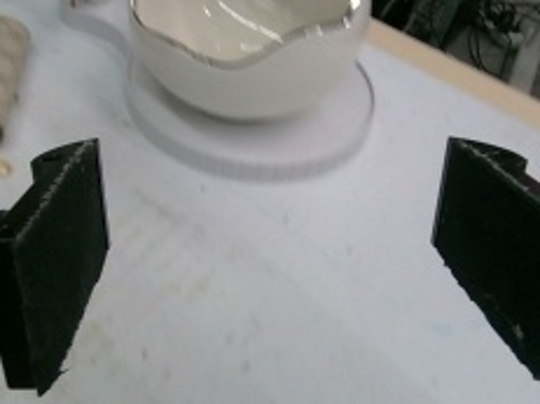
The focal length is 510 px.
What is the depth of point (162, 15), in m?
0.304
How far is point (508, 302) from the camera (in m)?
0.090
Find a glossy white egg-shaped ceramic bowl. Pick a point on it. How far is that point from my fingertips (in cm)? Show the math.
Where the fingertips would meet: at (271, 229), depth ≈ 11.2 cm
Glossy white egg-shaped ceramic bowl: at (251, 19), depth ≈ 33.2 cm
Forward = object depth - fingertip depth = 33.2 - 11.2 = 22.0 cm
Right of the fingertips ≈ 0.5 cm
Down from the fingertips ≈ -12.5 cm
Straight-line distance = √(forward² + right² + down²) = √(22.0² + 0.5² + (-12.5)²) = 25.3 cm
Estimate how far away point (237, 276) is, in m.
0.250
